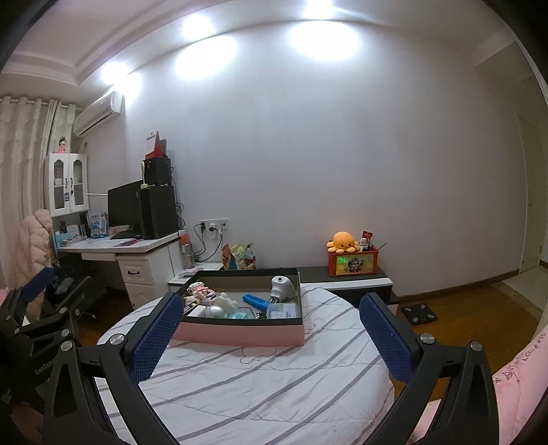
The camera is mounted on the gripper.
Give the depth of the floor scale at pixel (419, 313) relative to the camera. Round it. I'd estimate 1.26 metres.
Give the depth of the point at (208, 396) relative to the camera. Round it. I'd estimate 0.22 metres.
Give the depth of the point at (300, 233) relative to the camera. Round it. I'd estimate 1.52 metres.
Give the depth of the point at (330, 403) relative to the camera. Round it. I'd estimate 0.20 metres.
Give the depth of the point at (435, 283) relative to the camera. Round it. I'd estimate 1.42 metres.
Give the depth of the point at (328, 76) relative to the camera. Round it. I'd estimate 1.25 metres.
